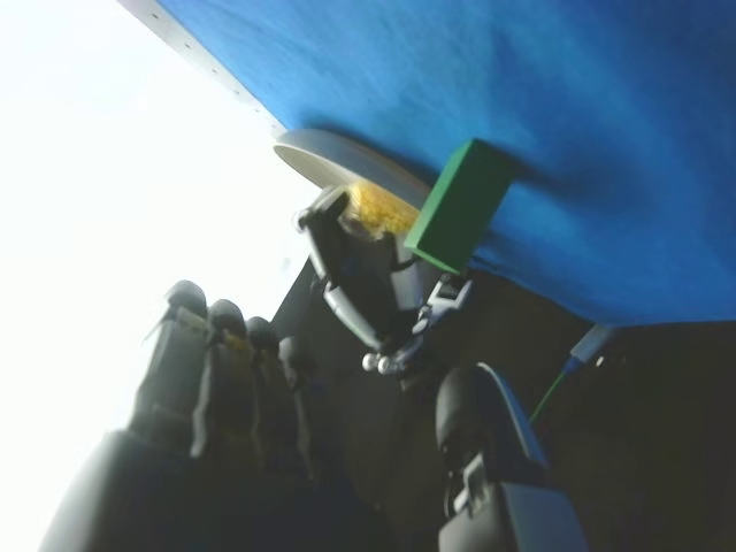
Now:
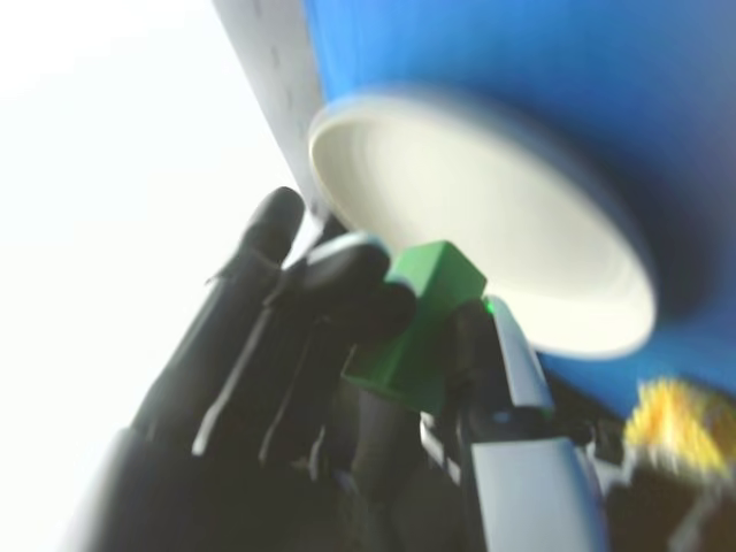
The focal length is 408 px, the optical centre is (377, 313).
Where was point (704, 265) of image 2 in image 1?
[432, 174]
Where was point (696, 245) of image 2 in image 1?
[419, 165]
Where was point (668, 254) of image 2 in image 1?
[420, 171]
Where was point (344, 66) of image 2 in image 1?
[257, 90]
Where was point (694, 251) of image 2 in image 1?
[422, 168]
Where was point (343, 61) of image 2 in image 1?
[255, 89]
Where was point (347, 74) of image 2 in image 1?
[260, 94]
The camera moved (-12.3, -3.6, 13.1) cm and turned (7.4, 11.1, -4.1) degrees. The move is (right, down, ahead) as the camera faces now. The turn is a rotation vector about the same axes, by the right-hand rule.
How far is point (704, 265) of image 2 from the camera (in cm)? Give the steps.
Match in image 1: (432, 174)
Lens distortion: too large to triangulate
Depth by eye: about 13.2 cm
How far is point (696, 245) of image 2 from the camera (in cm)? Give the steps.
Match in image 1: (419, 165)
Lens distortion: too large to triangulate
Depth by eye: about 12.6 cm
